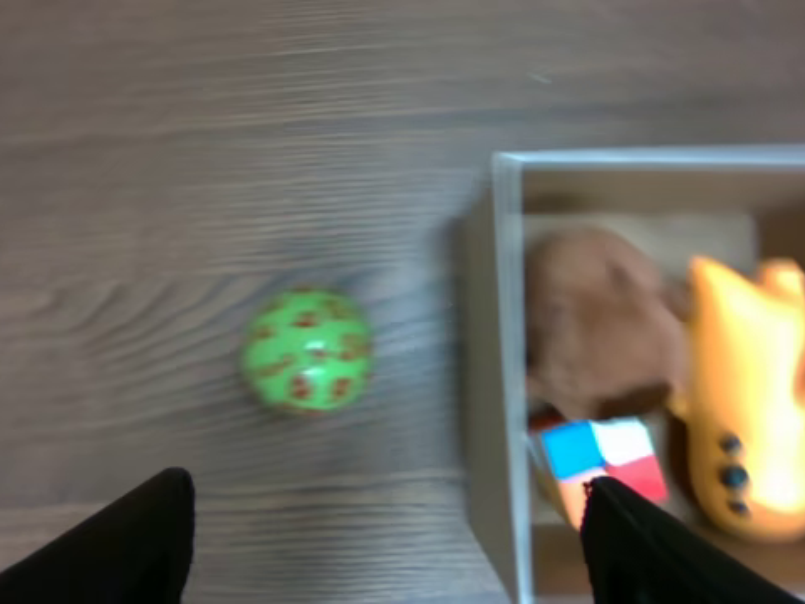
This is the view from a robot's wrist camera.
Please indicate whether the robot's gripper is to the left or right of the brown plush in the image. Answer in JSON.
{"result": "left"}

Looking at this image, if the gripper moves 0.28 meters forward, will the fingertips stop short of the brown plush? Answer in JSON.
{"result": false}

